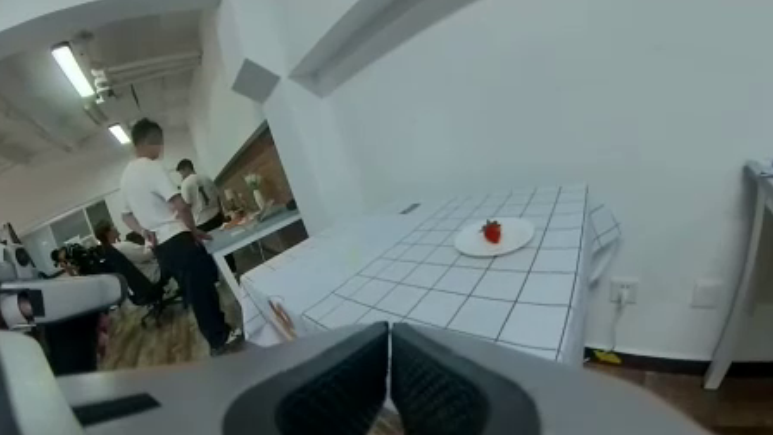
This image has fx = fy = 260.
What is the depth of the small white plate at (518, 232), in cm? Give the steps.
Actual size ≈ 15.3 cm
Edges: (454, 244), (534, 228)
Size in the image = √((534 − 454)² + (244 − 228)²) = 82 px
Distance = focal length × actual size / size in the image = 260 × 15.3 / 82 = 48.5 cm
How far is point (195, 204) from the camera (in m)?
2.645
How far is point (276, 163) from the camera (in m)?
2.110
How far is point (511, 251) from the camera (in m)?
0.407
